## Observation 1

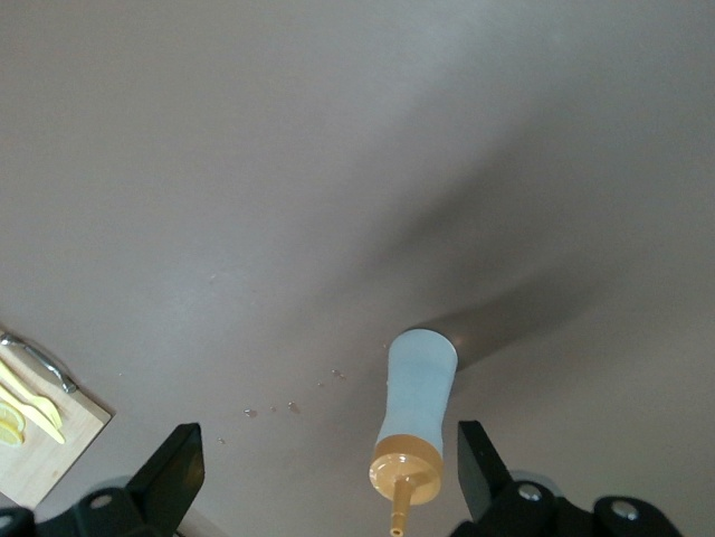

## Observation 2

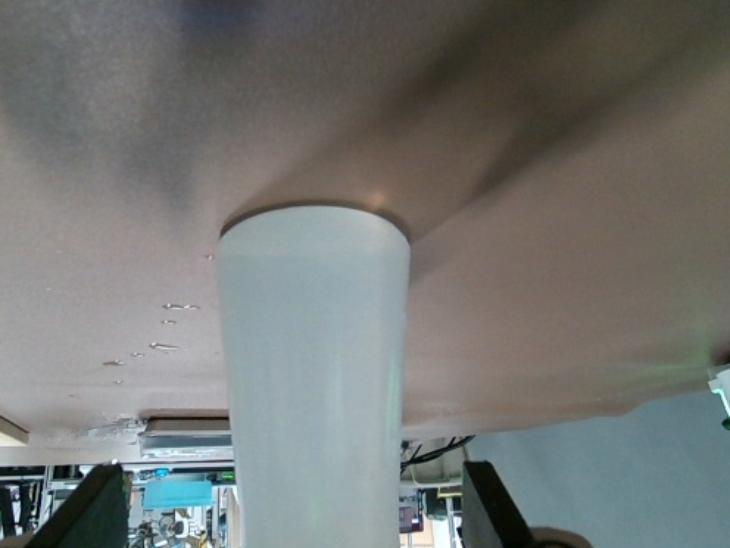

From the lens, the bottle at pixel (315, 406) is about 171 mm away.
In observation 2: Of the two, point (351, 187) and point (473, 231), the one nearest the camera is point (351, 187).
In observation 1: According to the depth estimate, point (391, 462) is 312 mm from the camera.
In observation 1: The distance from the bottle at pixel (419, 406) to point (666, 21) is 333 mm.
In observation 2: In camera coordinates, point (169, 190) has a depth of 167 mm.
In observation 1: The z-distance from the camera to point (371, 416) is 507 mm.
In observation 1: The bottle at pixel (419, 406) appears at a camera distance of 353 mm.
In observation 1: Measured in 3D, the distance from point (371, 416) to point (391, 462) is 198 mm.
